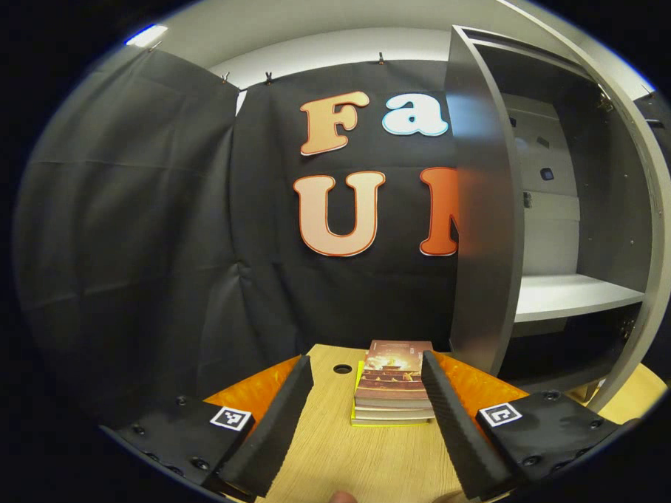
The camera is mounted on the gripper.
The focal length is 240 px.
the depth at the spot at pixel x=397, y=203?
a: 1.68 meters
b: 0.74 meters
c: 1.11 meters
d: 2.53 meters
b
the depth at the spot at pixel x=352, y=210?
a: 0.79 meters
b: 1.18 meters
a
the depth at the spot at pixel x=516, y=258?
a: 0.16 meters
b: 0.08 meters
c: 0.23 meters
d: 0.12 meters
c
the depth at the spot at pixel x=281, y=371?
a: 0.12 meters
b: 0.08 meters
a
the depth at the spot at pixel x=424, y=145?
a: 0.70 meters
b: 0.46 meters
a
